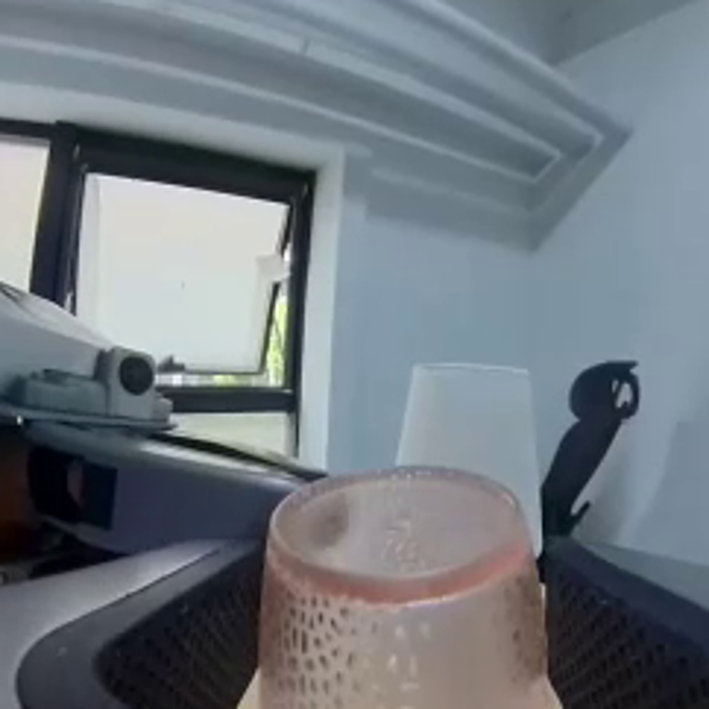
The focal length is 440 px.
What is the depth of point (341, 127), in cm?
153.3
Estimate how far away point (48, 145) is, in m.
1.212
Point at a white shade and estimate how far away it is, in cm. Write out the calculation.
Position in the image: (470, 414)
Opposite edges: (399, 458), (537, 458)
Apparent size = 537 - 399 = 138 px
Physical size ≈ 12.2 cm
Depth = focal length × physical size / apparent size = 440 × 12.2 / 138 = 38.9 cm
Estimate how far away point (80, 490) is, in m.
0.106
